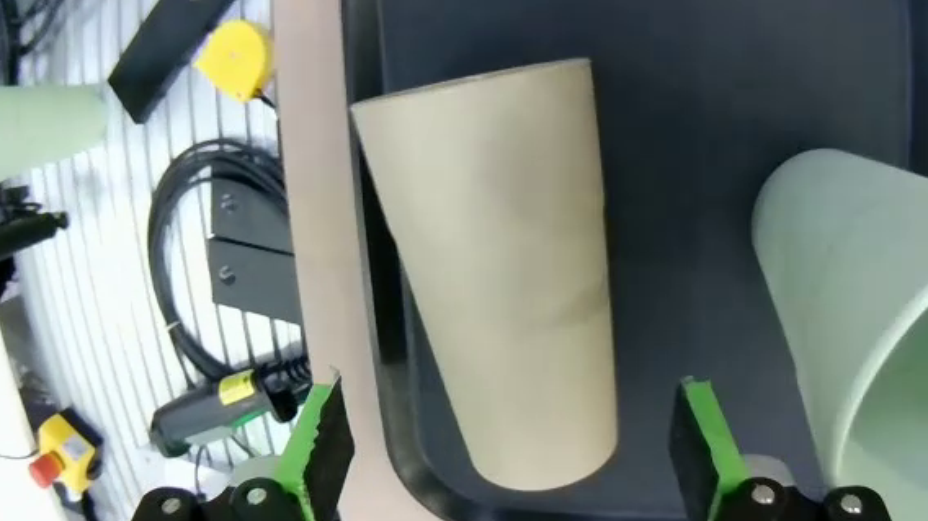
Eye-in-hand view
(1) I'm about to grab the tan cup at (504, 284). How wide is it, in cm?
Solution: 6.9cm.
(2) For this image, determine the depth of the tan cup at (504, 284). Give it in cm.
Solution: 18.8cm.
